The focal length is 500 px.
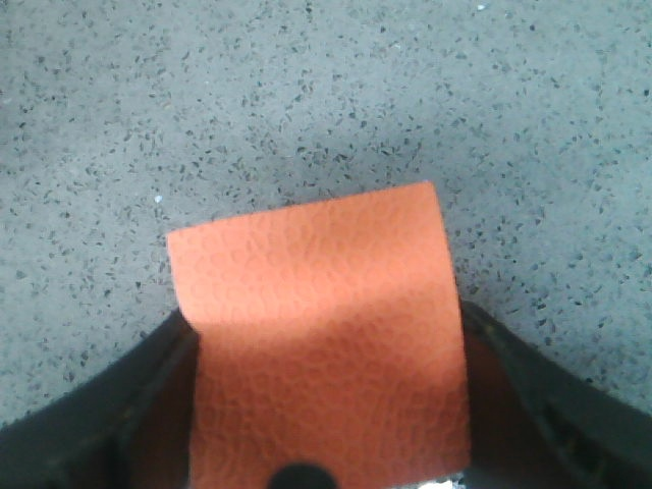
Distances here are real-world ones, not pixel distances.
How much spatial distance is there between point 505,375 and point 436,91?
0.401ft

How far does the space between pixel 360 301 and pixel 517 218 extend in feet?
0.295

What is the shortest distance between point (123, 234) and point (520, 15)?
0.165 metres

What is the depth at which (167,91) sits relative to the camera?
0.189 m

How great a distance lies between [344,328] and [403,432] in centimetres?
2.3

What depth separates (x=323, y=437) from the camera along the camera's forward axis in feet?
0.323

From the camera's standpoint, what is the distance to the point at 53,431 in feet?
0.223

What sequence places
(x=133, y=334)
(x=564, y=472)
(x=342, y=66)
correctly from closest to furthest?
(x=564, y=472) → (x=133, y=334) → (x=342, y=66)

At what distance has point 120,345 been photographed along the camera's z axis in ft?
0.544

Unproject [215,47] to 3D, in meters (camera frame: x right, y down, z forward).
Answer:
(-0.043, -0.067, 0.193)

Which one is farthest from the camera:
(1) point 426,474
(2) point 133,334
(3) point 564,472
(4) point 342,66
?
(4) point 342,66

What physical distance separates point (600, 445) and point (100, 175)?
0.557 feet

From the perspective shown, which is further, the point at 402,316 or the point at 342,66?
the point at 342,66

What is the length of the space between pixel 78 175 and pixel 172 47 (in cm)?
6.0

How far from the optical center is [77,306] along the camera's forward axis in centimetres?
16.9

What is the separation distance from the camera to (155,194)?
179 mm

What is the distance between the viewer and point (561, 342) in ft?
0.523

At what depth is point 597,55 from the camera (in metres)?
0.183

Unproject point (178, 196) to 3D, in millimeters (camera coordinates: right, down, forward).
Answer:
(-53, -9, 179)

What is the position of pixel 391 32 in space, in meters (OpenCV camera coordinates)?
(0.024, -0.072, 0.189)

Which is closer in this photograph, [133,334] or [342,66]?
[133,334]

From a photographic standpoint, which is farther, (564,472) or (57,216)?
(57,216)

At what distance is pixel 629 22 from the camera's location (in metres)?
0.186
